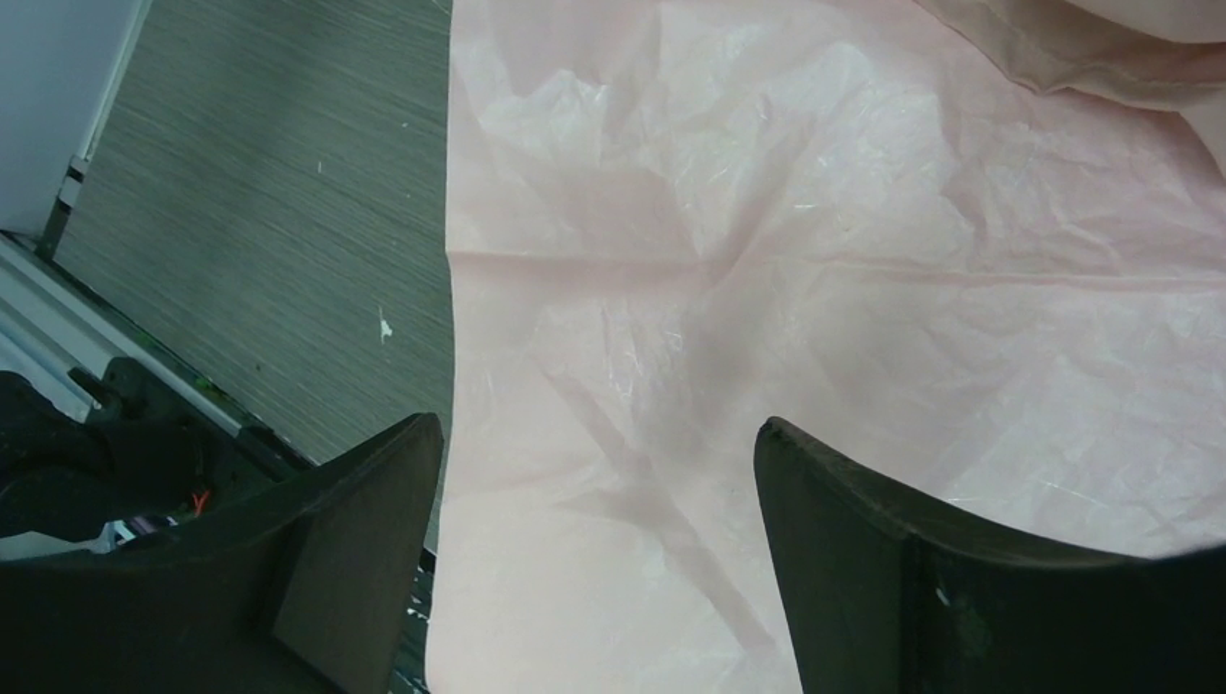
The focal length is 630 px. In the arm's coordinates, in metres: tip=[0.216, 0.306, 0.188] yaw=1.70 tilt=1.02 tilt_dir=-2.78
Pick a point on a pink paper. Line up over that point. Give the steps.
Pink paper: at (785, 223)
Where the gripper would land: (720, 425)
Offset right in the picture ≈ 0.036 m
Offset up in the picture ≈ 0.096 m
Picture right, in the arm's axes = (cos(yaw), sin(yaw)) = (cos(1.70), sin(1.70)) = (-0.129, 0.992)
Picture up, in the arm's axes = (-sin(yaw), cos(yaw)) = (-0.992, -0.129)
Move = offset right × picture right + offset up × picture up = 0.036 × (-0.129, 0.992) + 0.096 × (-0.992, -0.129) = (-0.100, 0.023) m
New position = tip + move = (0.216, 0.306) + (-0.100, 0.023) = (0.116, 0.329) m
Length of the move = √((-0.100)² + 0.023²) = 0.103 m
Already lined up (within 0.02 m)? 0.103 ≥ 0.02, so no
